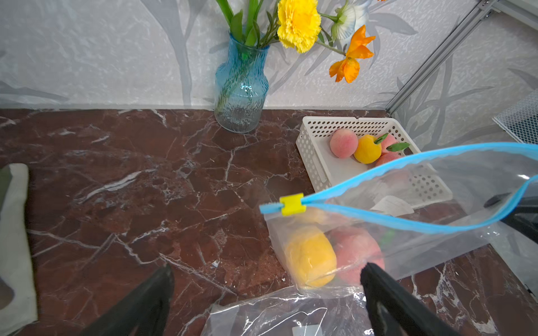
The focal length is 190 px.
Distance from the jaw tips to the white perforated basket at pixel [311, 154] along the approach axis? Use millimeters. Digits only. 357
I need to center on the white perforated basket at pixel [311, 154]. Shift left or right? right
